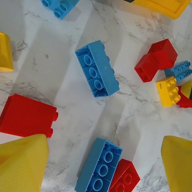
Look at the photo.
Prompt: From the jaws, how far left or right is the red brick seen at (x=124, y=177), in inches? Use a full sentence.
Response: The off-center distance of the red brick seen at (x=124, y=177) from the gripper centerline is 1.0 in to the right.

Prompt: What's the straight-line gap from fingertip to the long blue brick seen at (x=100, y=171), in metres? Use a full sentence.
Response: The long blue brick seen at (x=100, y=171) lies roughly 0.116 m from the fingertips.

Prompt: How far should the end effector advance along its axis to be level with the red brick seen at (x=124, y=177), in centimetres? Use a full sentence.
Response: The along-axis distance from the fingertips to the red brick seen at (x=124, y=177) works out to 5.9 cm.

